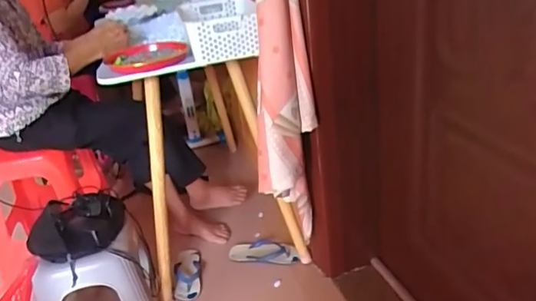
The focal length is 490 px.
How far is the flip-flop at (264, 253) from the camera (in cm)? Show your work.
Opposite edges: (229, 250), (298, 254)
True span ≈ 23.5 cm
Apparent span = sqrt((298 - 229)^2 + (254 - 250)^2) = 69 px
Distance from the camera = focal length * true span / apparent span = 490 * 23.5 / 69 = 166.9 cm
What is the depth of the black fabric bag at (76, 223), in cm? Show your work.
Opposite edges: (27, 238), (124, 216)
True span ≈ 27.0 cm
Apparent span = sqrt((124 - 27)^2 + (238 - 216)^2) = 99 px
Distance from the camera = focal length * true span / apparent span = 490 * 27.0 / 99 = 133.6 cm
